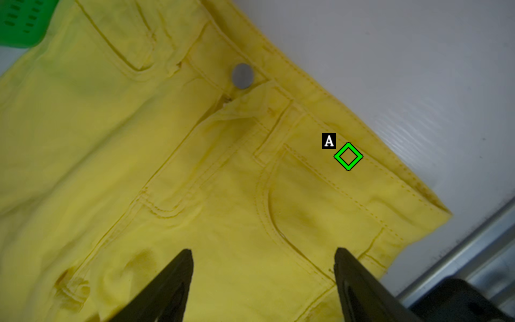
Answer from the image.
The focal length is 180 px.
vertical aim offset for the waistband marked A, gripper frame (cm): up: 2.4
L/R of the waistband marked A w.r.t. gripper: right
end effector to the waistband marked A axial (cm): 6.5
